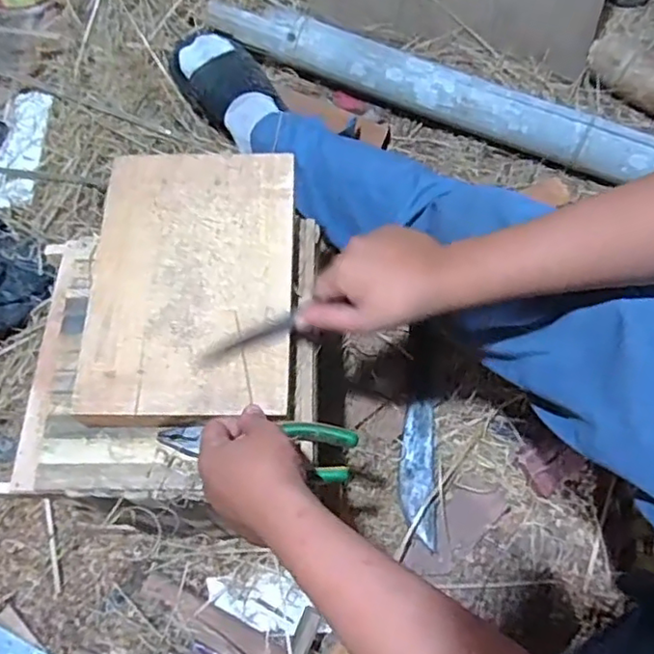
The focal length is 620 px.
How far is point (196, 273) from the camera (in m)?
0.586
